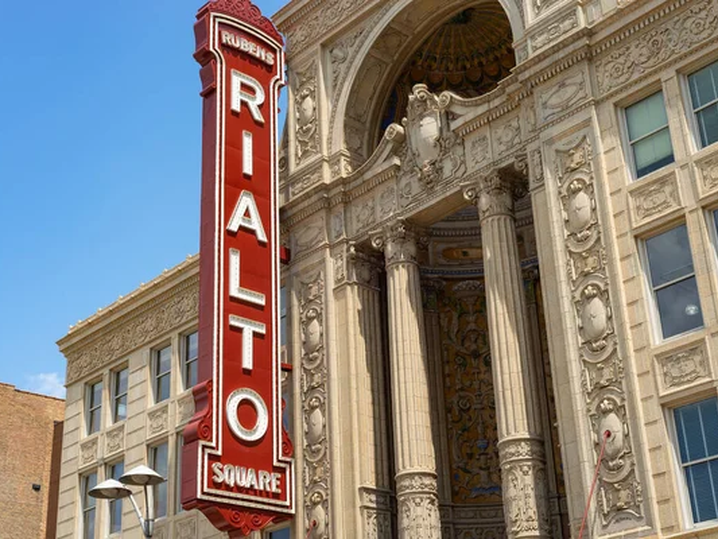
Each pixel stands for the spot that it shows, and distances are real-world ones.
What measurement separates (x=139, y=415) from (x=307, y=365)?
29.7 ft

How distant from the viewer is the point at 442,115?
1089 inches

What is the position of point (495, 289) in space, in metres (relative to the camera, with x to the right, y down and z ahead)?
(3.16, 0.45, 24.96)

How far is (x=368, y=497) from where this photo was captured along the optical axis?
26.5 metres

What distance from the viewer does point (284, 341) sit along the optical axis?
100 ft

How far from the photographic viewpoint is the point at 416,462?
25577 millimetres

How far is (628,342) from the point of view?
69.9 ft

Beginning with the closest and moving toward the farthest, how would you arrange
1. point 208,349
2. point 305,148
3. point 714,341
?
point 714,341
point 208,349
point 305,148

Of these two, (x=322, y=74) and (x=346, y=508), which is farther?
(x=322, y=74)

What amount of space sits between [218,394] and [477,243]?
11021 millimetres

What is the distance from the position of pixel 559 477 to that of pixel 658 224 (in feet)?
35.5

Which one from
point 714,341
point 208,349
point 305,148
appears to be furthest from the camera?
point 305,148

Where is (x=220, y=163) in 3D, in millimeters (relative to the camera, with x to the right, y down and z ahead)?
(-3665, -2793, 28509)

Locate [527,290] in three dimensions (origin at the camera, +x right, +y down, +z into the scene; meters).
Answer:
(5.06, 0.63, 32.27)

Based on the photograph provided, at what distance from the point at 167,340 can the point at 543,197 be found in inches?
635

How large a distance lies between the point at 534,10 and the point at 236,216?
9198 millimetres

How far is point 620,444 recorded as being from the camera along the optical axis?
20.8m

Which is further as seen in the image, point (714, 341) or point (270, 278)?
point (270, 278)

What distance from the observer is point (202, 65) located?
30.5m

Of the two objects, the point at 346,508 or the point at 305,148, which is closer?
the point at 346,508

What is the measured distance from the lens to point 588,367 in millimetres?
21919

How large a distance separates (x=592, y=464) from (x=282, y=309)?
12.5 meters

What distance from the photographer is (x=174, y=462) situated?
33.1 meters
